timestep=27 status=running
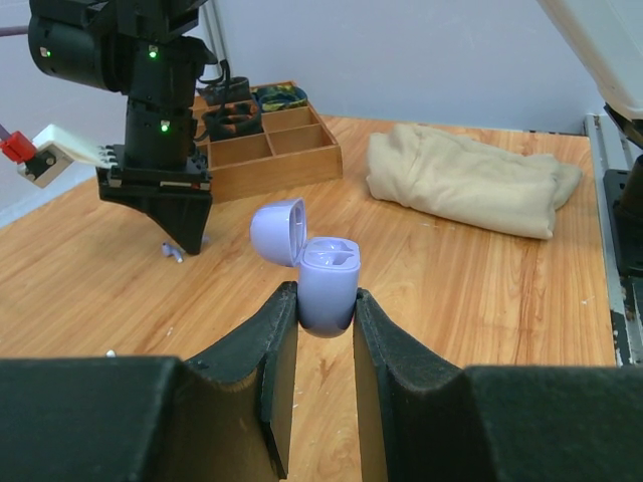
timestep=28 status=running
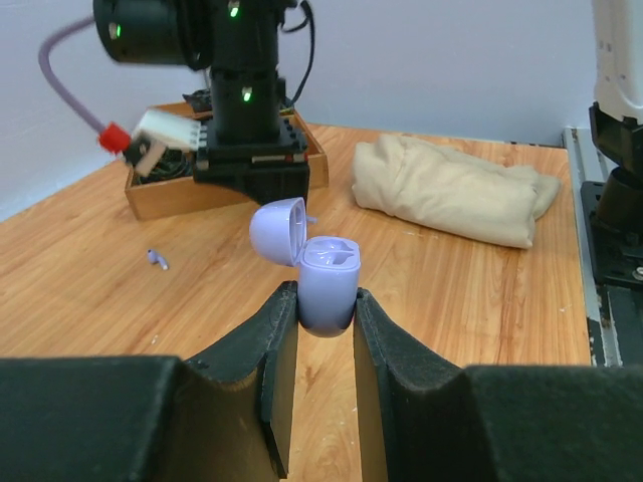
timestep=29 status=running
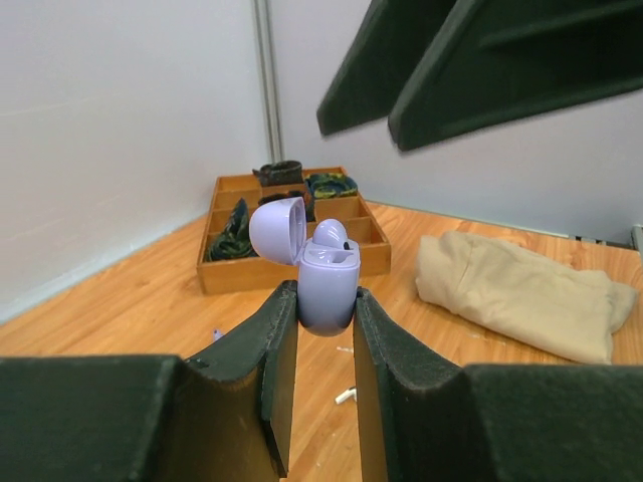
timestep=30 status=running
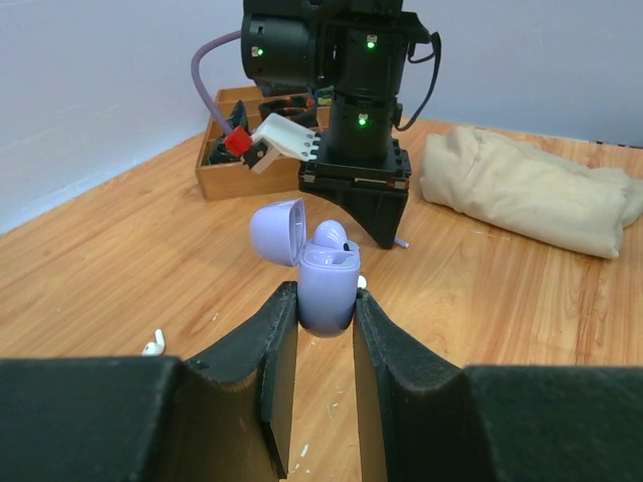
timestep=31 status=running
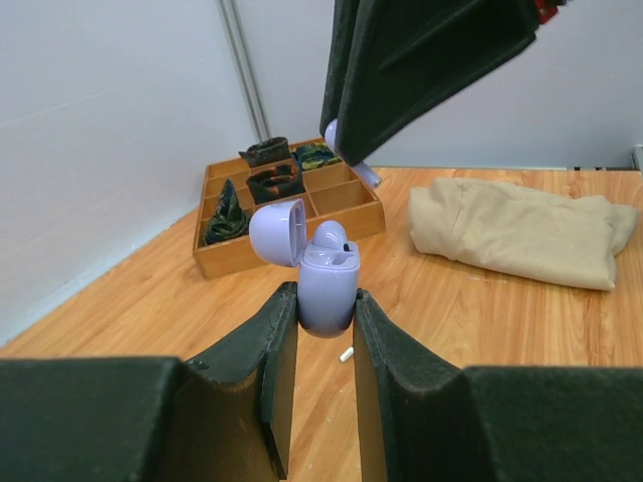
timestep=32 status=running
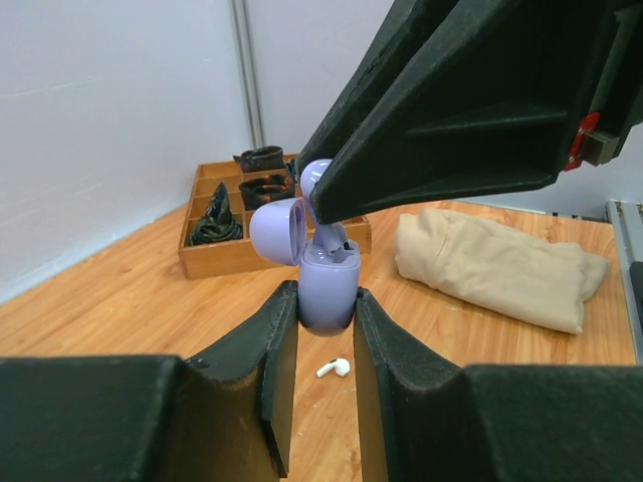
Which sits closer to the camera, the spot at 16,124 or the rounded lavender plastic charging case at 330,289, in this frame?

The rounded lavender plastic charging case at 330,289.

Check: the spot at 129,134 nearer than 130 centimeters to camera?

Yes.

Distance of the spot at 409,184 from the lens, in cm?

12.5 centimeters.

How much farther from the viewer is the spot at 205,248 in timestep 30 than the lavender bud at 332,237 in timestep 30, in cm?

29.9 centimeters.

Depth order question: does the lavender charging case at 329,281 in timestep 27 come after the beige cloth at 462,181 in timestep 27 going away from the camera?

No.

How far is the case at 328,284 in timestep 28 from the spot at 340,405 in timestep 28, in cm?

20.0 centimeters.

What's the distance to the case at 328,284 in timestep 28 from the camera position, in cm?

12.2 centimeters.

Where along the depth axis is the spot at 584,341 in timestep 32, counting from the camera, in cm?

39.8 centimeters.

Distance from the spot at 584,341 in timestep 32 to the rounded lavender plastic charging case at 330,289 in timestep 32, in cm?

39.0 centimeters.

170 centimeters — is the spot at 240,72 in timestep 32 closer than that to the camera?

Yes.

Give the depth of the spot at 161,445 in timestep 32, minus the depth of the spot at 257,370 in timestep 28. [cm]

-3.4 centimeters.

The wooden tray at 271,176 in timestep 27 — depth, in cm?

52.3 centimeters.

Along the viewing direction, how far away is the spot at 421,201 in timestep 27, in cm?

44.9 centimeters.

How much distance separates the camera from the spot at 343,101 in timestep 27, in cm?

82.1 centimeters.

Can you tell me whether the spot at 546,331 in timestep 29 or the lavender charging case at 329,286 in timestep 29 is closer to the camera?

The lavender charging case at 329,286 in timestep 29.

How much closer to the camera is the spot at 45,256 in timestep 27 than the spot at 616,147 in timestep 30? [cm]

10.0 centimeters.

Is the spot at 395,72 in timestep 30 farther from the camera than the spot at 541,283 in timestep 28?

No.

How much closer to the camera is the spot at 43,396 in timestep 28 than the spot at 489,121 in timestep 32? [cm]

8.1 centimeters.

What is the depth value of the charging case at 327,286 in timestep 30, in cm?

12.2 centimeters.

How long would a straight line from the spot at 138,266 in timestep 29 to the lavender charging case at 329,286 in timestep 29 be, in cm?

56.5 centimeters.

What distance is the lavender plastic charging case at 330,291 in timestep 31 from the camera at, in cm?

12.3 centimeters.

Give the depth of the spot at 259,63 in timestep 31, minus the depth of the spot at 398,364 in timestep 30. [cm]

76.7 centimeters.

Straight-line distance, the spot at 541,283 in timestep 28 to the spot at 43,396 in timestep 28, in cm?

41.6 centimeters.

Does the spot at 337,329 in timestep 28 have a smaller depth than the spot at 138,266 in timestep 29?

Yes.

